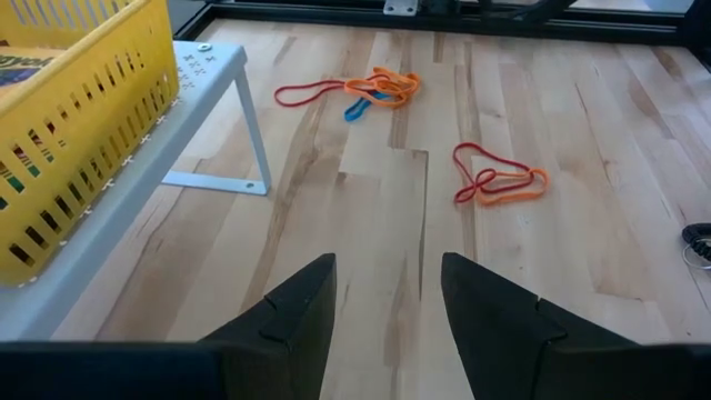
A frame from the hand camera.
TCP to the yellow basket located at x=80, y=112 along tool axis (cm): 3.9
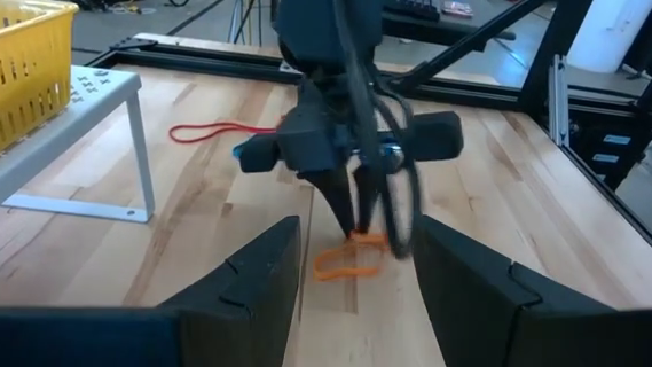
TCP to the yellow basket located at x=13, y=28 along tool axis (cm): 7.9
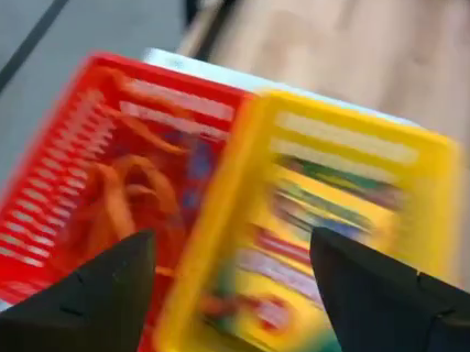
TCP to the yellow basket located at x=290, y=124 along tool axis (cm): 11.7
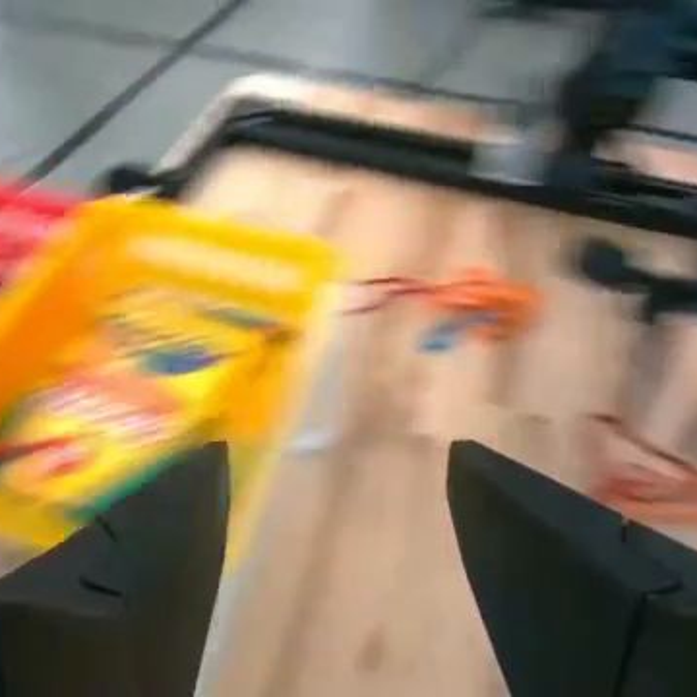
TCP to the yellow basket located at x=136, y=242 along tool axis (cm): 18.2
